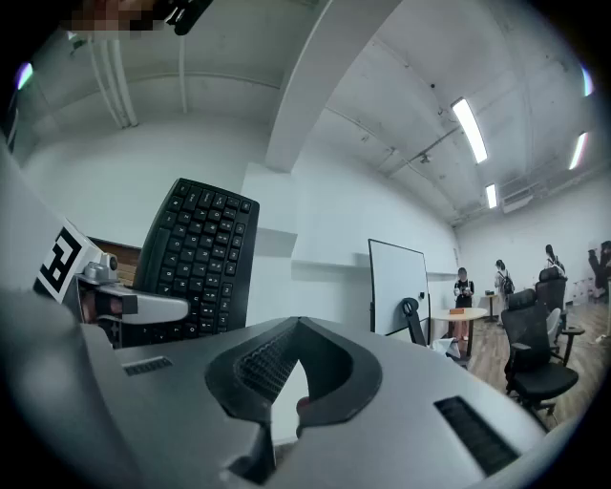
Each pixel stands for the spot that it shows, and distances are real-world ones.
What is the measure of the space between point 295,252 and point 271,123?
4.860 ft

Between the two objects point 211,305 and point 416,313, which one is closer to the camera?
point 211,305

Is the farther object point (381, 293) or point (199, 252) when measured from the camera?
point (381, 293)

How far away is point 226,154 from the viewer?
1093mm

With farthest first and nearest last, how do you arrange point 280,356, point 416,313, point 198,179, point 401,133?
point 401,133 > point 416,313 > point 198,179 > point 280,356

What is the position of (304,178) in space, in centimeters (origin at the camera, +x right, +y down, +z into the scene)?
(0.0, -65.1, 135.4)

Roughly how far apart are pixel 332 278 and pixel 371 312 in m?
0.468

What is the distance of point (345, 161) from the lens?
1755mm

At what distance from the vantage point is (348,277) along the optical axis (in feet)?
4.677

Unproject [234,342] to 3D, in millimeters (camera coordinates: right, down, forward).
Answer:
(-37, 52, 63)

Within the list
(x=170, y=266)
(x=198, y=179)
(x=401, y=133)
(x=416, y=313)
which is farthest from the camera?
(x=401, y=133)

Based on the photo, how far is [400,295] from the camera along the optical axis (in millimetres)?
1261

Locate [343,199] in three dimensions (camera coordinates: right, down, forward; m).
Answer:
(0.426, -0.486, 1.501)

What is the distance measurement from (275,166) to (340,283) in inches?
46.69

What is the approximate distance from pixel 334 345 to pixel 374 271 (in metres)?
1.282

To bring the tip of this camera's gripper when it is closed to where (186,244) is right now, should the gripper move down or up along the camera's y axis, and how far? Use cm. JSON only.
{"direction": "up", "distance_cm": 5.3}

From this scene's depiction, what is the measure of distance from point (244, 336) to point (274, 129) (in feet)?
3.310

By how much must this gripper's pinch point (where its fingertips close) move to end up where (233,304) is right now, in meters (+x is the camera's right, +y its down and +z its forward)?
(-0.091, 0.031, 0.074)

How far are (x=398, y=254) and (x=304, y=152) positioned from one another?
1.561 metres

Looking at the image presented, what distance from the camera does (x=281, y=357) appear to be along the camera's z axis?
0.080m

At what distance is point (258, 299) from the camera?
2.844 ft

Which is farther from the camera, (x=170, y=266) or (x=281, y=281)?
(x=281, y=281)

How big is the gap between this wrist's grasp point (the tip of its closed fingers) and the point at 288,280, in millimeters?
909

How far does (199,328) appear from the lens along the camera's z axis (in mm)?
145

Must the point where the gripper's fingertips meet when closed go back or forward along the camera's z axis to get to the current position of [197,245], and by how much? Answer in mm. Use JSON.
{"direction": "forward", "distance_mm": 68}

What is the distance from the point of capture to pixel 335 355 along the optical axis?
0.070 m

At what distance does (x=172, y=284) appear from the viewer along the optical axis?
0.145 meters
